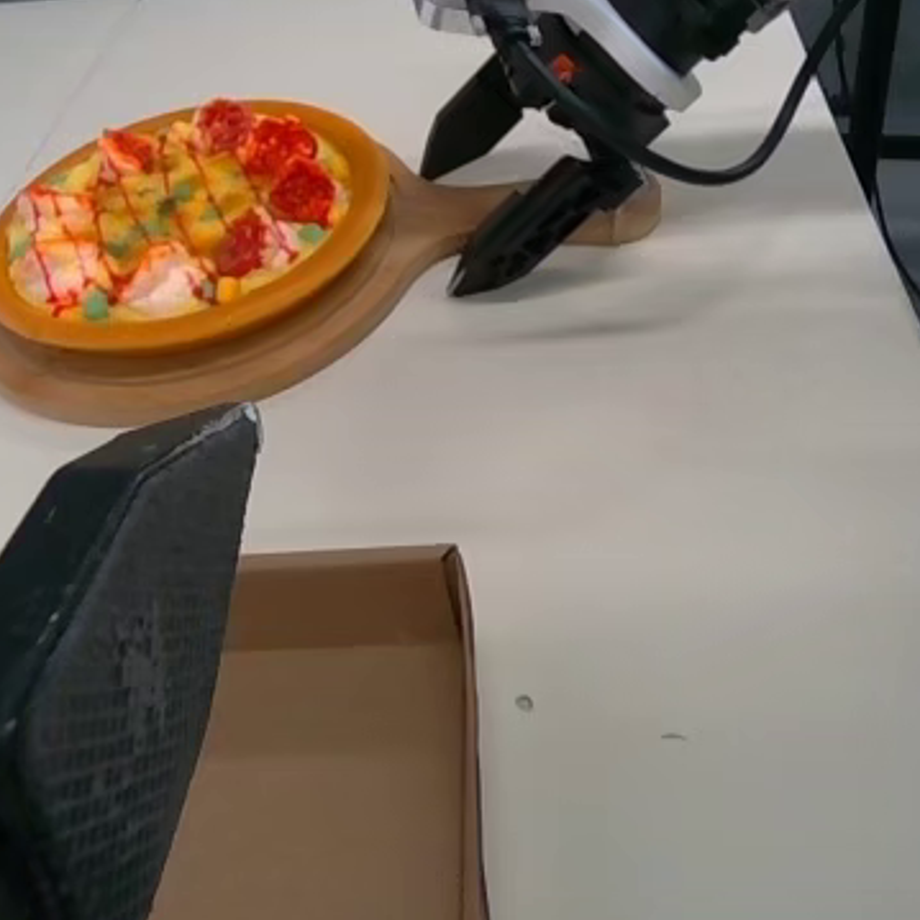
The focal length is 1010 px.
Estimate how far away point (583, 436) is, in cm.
34.0
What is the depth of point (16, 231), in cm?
41.7
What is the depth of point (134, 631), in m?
0.069
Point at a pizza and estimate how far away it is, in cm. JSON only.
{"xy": [185, 216], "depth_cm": 41.4}
